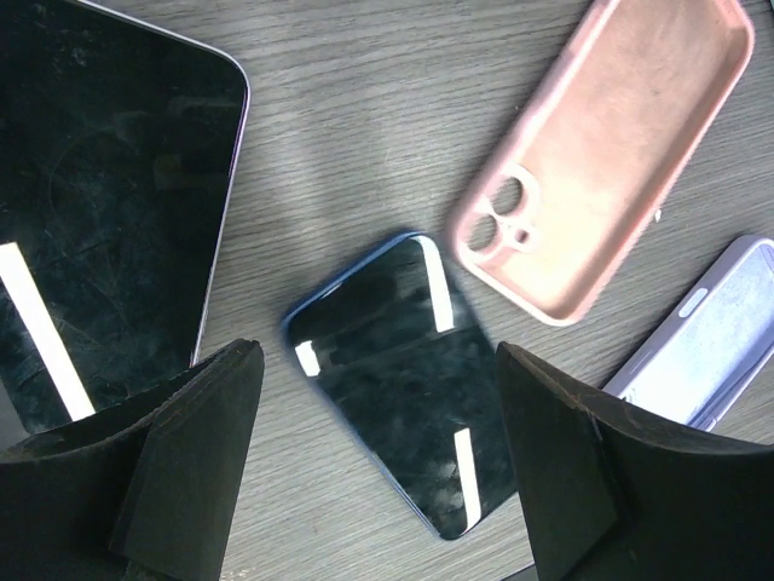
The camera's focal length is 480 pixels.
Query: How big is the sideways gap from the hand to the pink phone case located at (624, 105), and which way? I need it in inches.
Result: right 4.1 inches
